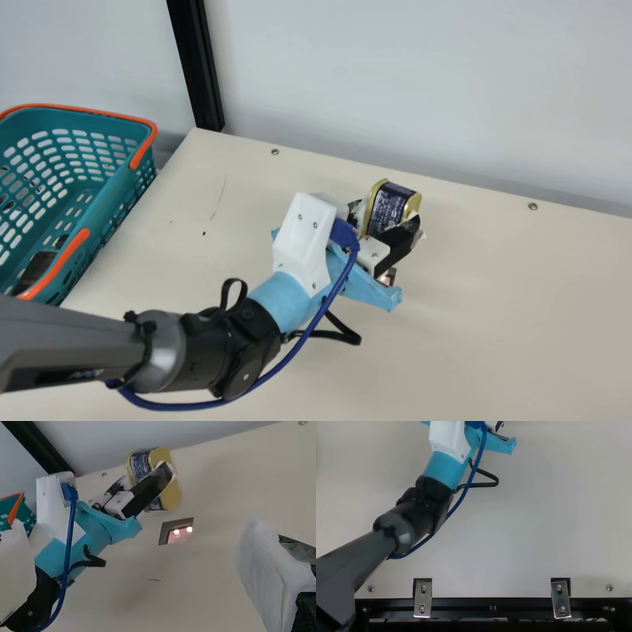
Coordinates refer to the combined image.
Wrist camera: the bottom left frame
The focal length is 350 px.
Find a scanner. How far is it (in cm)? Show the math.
Pixel: (176, 530)
Edges: (160, 534), (193, 528)
Apparent span = √((193 − 160)² + (534 − 528)²) = 34 px
True span ≈ 6.3 cm
Distance = focal length × true span / apparent span = 350 × 6.3 / 34 = 64.9 cm
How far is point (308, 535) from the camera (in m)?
0.49
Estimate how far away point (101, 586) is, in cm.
62.7
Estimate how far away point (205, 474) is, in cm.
66.4
